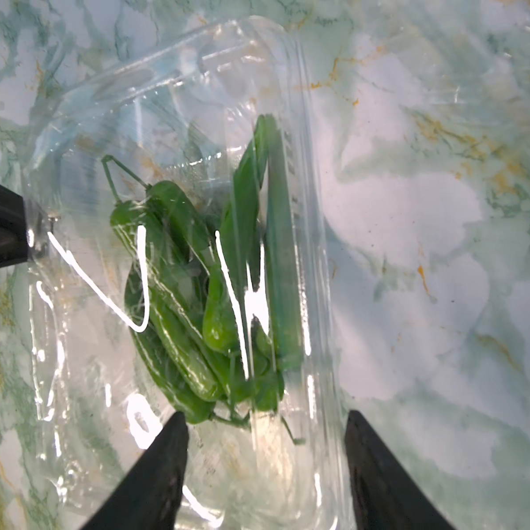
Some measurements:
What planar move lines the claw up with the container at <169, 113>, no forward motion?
Left by 2.1 inches / up by 3.2 inches
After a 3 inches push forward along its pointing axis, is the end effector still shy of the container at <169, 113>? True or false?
True
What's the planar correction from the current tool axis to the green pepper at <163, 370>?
Left by 1.8 inches / down by 1.0 inches
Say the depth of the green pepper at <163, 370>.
5.8 inches
